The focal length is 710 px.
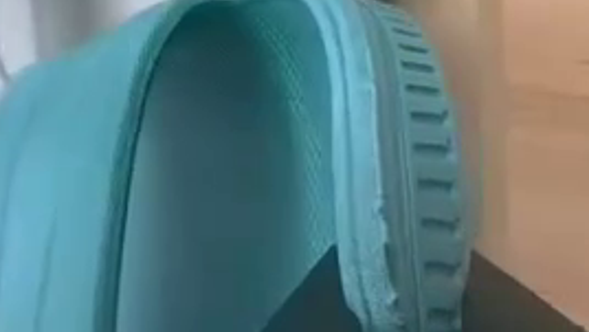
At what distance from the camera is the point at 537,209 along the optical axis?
30.5 cm

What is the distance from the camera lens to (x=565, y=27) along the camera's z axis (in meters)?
0.294

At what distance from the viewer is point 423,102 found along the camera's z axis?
10.7 centimetres

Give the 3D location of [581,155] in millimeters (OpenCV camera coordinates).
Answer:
(120, -5, 290)

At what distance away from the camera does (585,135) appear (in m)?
0.288

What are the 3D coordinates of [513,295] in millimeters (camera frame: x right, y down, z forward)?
(27, 16, 85)

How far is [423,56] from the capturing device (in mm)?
113

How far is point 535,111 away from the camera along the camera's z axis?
0.305 meters

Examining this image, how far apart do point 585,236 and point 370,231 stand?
22.8 centimetres

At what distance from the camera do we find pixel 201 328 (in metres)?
0.140

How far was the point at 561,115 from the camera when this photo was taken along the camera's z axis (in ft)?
0.970

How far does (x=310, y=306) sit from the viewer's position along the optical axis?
0.082 m

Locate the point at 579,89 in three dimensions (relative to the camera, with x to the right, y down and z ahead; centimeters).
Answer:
(11.9, -3.2, 28.9)
